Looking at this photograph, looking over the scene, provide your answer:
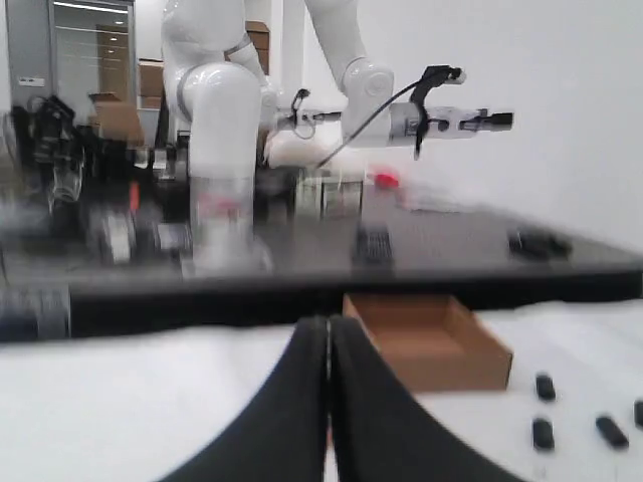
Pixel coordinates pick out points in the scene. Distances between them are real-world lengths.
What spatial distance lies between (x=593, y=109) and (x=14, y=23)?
17.007 ft

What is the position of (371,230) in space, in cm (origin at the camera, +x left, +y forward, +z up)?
(-10.6, 107.3, -2.4)

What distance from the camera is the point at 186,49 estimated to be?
69.7 cm

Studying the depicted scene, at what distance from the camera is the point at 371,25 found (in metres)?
2.111

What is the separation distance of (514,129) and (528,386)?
908 mm

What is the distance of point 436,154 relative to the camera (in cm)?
172.2

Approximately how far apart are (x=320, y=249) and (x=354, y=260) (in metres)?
0.117

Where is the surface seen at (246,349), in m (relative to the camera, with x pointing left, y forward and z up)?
(0.095, 0.626, -0.164)

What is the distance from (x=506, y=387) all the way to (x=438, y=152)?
4.016 feet

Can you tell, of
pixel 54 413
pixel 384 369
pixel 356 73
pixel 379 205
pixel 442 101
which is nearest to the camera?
pixel 384 369

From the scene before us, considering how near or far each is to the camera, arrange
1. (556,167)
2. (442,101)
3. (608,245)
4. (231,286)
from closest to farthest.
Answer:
1. (231,286)
2. (608,245)
3. (556,167)
4. (442,101)

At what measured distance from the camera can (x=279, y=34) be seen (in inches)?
94.10

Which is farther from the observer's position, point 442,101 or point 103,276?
point 442,101

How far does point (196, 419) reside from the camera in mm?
488

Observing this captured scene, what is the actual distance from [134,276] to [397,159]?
1469 millimetres

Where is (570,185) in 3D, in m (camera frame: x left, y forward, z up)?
(-0.573, 1.155, 0.079)

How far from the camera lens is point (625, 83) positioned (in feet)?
3.290

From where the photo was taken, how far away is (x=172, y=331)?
2.102ft

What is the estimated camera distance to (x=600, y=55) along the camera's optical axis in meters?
1.053

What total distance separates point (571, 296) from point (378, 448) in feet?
2.849

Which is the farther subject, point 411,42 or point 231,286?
point 411,42

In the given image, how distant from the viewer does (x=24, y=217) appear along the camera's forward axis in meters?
0.962

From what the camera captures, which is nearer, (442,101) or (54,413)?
(54,413)
